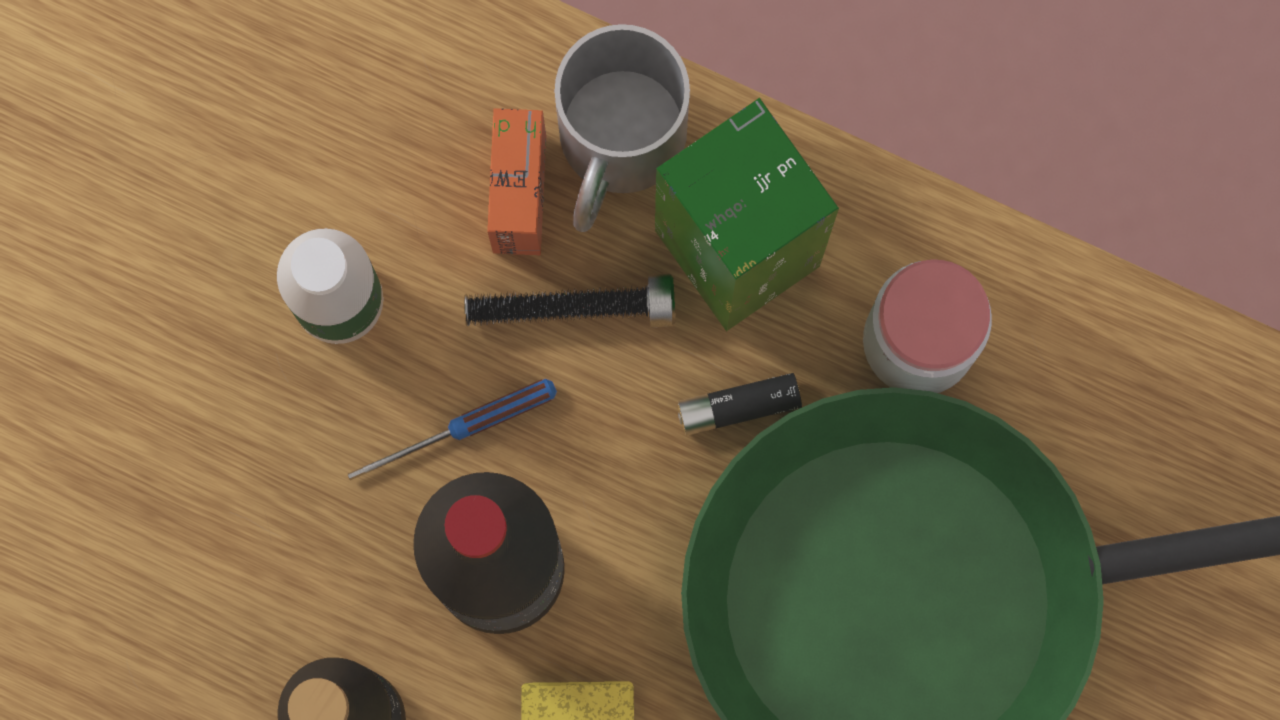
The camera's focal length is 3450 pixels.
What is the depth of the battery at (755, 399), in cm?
199.1
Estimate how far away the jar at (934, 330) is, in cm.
191.7
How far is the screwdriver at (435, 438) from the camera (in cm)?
200.2
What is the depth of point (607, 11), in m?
2.79
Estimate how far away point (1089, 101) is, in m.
2.78
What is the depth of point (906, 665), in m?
1.99
